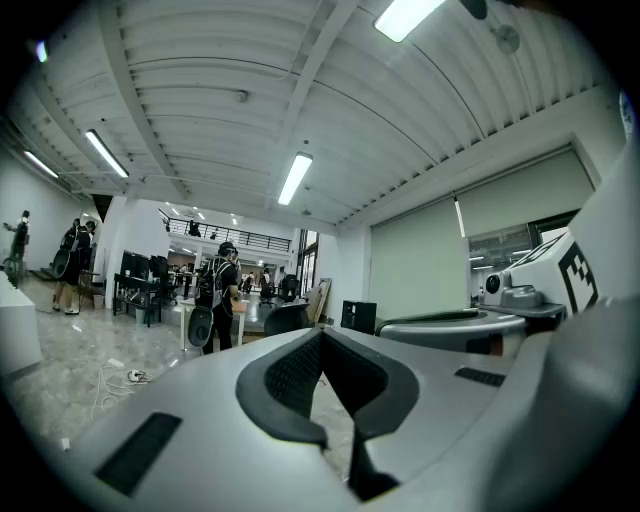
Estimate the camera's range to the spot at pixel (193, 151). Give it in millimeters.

1621

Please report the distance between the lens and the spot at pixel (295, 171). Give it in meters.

1.732

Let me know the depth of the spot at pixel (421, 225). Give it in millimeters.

2238

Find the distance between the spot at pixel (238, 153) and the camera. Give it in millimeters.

1806

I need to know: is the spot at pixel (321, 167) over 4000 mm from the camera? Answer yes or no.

no

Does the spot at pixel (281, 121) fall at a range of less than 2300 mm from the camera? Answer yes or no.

yes

